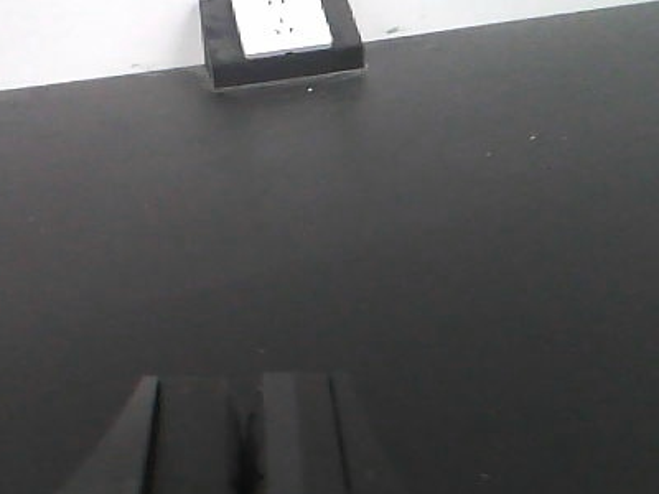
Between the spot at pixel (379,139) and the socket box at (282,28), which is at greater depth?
the socket box at (282,28)
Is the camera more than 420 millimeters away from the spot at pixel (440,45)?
yes
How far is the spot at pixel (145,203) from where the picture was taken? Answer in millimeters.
561 millimeters
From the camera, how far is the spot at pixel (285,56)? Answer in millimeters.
761 millimeters
